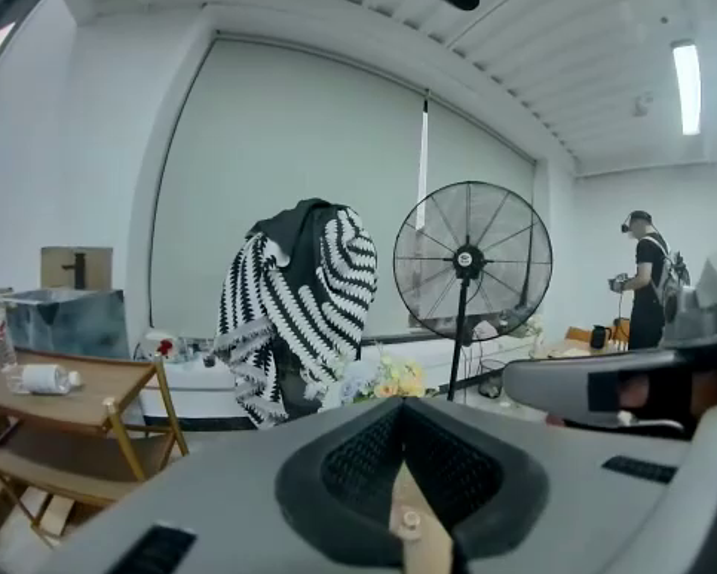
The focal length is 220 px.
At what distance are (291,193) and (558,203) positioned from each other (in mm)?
2889

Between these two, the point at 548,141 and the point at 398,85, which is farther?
the point at 548,141

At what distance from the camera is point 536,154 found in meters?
1.914

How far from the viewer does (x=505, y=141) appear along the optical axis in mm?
1824

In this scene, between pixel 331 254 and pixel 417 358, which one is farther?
pixel 417 358

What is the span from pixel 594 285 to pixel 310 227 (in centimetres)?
334.9

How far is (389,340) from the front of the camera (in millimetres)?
1654

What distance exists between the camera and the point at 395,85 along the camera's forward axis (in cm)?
141.2

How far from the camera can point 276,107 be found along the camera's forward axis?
1.183 metres

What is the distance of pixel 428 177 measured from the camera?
61.93 inches

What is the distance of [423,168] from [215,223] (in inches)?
57.57

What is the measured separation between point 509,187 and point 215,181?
100.61 inches

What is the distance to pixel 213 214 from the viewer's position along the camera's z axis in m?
1.151

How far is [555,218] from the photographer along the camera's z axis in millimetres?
1940

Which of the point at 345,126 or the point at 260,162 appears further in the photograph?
the point at 345,126

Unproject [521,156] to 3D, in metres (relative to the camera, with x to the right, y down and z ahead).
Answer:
(1.837, -1.549, 1.958)

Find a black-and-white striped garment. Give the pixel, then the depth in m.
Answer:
(308, 301), 0.764 m

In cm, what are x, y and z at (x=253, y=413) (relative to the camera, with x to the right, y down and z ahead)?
(-37.8, 43.4, 69.9)
